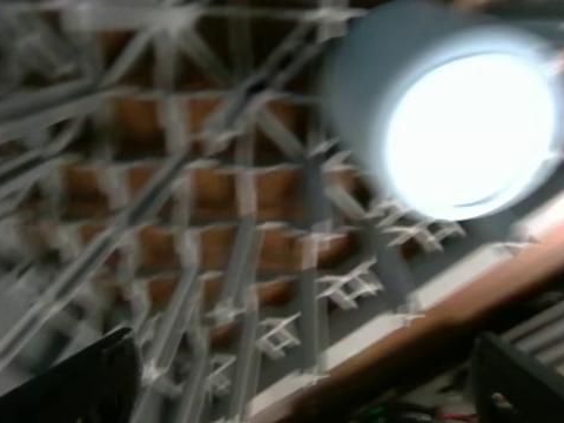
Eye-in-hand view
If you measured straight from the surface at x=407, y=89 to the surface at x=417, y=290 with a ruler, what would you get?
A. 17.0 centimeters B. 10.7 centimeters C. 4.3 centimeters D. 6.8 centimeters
A
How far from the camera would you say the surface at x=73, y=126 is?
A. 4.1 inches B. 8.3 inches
B
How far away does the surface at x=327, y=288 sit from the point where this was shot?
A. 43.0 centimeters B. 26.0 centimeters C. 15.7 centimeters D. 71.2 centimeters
B
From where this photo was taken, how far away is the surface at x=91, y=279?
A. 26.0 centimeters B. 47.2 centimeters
A
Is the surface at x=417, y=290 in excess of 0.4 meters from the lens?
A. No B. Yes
A
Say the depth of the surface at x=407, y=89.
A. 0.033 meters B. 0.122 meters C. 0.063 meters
B
